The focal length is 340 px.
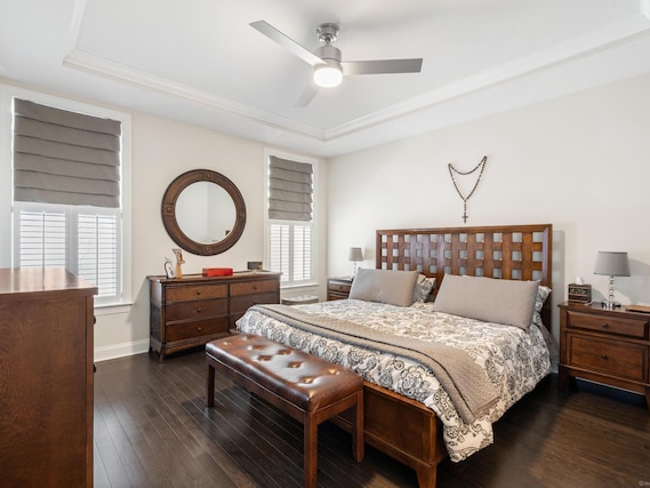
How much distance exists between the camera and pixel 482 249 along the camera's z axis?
12.4ft

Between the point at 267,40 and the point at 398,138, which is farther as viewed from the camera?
the point at 398,138

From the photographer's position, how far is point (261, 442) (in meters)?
2.23

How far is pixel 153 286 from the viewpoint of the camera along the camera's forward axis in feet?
13.1

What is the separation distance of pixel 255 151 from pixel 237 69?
1824mm

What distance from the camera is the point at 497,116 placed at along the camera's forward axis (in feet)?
12.5

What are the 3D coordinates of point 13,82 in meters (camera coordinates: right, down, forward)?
(-2.92, -1.51, 3.29)

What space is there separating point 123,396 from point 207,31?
3.02 meters

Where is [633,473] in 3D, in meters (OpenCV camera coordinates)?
(1.73, 1.29, 1.87)

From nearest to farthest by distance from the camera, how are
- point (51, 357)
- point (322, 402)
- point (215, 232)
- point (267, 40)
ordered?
1. point (51, 357)
2. point (322, 402)
3. point (267, 40)
4. point (215, 232)

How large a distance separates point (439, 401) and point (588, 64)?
118 inches

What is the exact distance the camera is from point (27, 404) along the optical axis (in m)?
1.26

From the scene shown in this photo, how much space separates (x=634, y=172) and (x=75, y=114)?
17.6ft

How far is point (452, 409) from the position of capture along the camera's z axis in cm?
178

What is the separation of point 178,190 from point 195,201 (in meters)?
0.26

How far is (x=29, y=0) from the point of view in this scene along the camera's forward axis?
2220mm

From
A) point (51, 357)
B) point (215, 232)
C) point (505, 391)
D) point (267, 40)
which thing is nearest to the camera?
point (51, 357)

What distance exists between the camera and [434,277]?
13.7ft

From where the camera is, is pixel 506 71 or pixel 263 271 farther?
pixel 263 271

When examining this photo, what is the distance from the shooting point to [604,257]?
2826 millimetres

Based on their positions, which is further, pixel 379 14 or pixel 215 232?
pixel 215 232

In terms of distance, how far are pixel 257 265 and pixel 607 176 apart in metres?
4.09

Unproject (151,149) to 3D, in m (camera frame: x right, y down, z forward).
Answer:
(-2.04, -1.12, 4.10)
